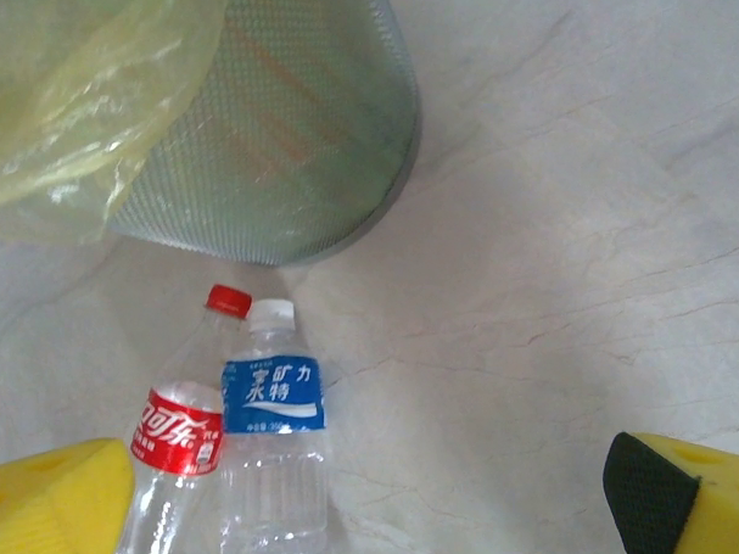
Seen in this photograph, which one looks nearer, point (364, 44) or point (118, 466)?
point (118, 466)

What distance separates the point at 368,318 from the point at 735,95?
262 mm

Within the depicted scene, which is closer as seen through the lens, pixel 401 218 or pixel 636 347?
pixel 636 347

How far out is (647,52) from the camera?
306 mm

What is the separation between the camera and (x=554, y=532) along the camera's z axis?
27.6cm

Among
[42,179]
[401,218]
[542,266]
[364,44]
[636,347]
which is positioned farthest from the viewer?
[401,218]

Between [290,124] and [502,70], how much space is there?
199 mm

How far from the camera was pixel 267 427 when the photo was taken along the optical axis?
11.34 inches

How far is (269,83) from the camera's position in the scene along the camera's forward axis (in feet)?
0.59

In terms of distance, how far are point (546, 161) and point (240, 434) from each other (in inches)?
10.43

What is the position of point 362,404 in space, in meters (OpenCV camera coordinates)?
(-0.005, 0.088, 0.330)

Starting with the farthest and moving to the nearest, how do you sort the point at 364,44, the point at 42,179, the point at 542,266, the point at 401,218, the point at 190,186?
the point at 401,218
the point at 542,266
the point at 364,44
the point at 190,186
the point at 42,179

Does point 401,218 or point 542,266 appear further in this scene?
point 401,218

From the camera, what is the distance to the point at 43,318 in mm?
454

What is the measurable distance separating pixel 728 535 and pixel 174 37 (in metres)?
0.15

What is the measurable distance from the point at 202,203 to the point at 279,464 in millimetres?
169

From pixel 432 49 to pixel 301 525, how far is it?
341mm

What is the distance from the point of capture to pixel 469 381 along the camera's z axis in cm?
30.8

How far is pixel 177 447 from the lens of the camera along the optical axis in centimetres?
31.0

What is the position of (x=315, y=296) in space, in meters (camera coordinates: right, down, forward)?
(-0.040, 0.015, 0.357)

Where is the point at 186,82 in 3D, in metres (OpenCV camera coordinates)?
(-0.052, -0.056, 0.136)

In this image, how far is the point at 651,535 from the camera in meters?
0.08

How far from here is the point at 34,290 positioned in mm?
466
